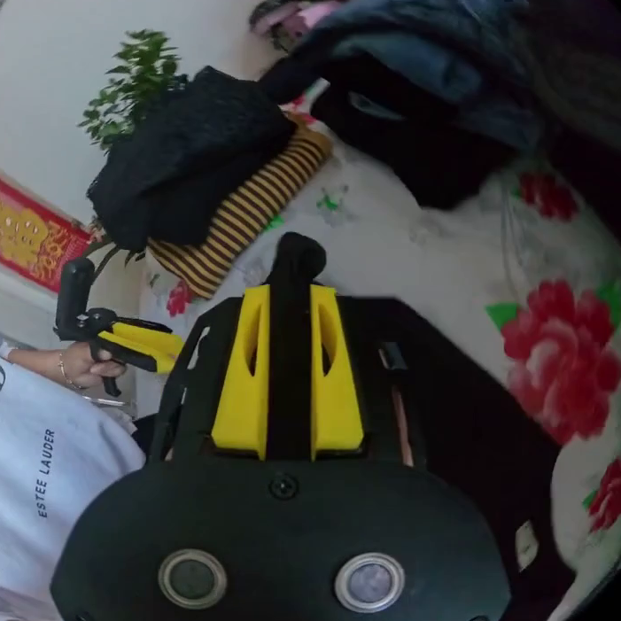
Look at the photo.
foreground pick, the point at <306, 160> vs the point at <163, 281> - The point at <306, 160>.
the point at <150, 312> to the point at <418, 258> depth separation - 22.1cm.
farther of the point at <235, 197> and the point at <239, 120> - The point at <235, 197>.
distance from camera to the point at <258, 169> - 35.3cm.
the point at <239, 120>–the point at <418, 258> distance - 29.6cm.
